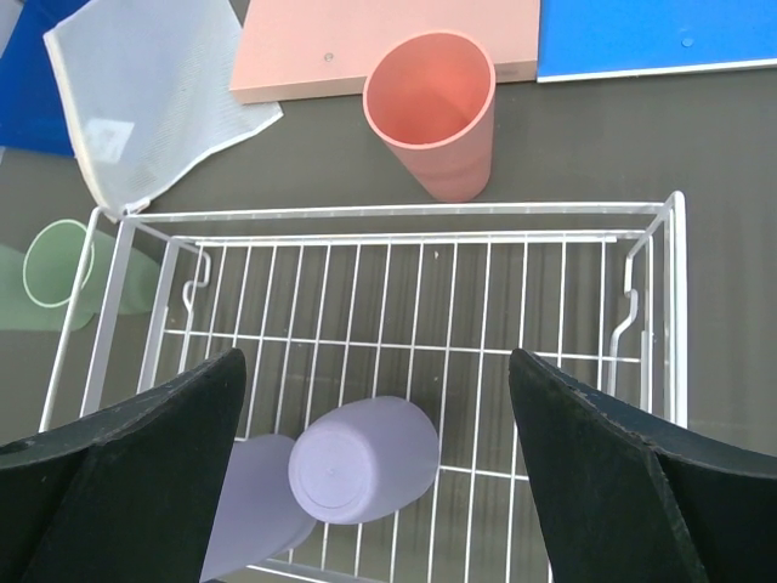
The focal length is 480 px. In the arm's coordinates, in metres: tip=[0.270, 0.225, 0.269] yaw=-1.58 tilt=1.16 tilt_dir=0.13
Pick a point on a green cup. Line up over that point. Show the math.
Green cup: at (52, 255)
Where the gripper would land: (475, 400)
Gap right in the picture ≈ -0.364 m
Gap up in the picture ≈ 0.126 m
Picture right, in the arm's axes = (cos(yaw), sin(yaw)) = (cos(-1.58), sin(-1.58)) = (-0.009, -1.000)
Picture up, in the arm's axes = (-sin(yaw), cos(yaw)) = (1.000, -0.009)
Move = gap right × picture right + gap up × picture up = -0.364 × (-0.009, -1.000) + 0.126 × (1.000, -0.009) = (0.129, 0.363) m
Goal = tip + move = (0.270, 0.225) + (0.129, 0.363) = (0.399, 0.588) m
Distance to move = √(0.129² + 0.363²) = 0.385 m
Lined up to begin with (within 0.02 m)? 0.385 ≥ 0.02, so no
